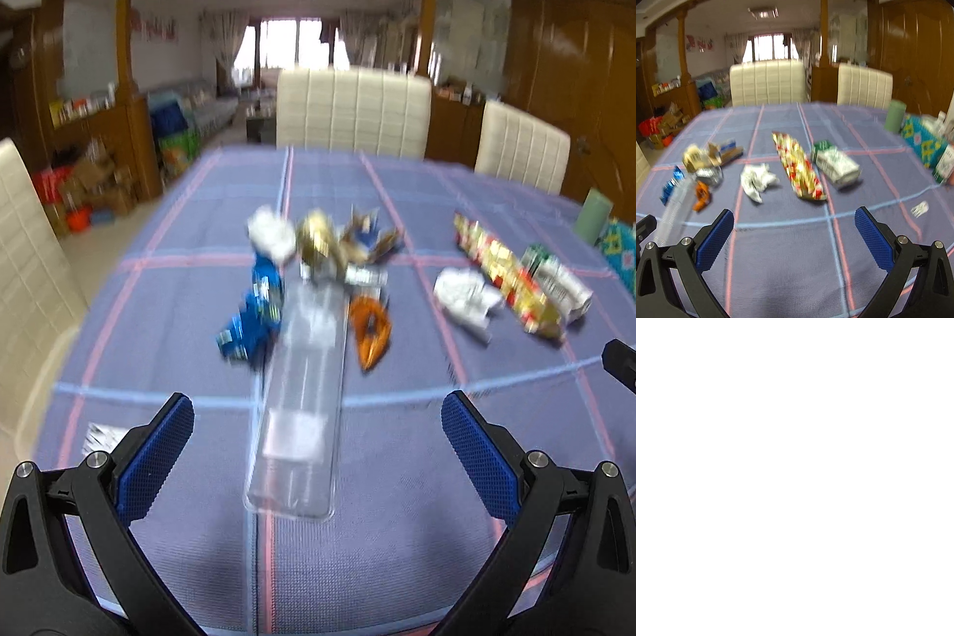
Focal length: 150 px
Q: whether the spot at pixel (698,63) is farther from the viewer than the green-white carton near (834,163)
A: Yes.
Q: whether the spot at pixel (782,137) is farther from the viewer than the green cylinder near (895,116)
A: No.
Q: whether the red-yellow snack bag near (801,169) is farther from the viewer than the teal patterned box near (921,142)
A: No.
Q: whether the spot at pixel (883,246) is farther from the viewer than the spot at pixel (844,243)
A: No.
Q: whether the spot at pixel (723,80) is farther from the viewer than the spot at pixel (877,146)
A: Yes.
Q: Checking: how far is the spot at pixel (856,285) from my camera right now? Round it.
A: The camera is 0.13m from the spot at pixel (856,285).
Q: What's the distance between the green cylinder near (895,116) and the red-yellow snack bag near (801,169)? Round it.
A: Estimated: 0.41m.
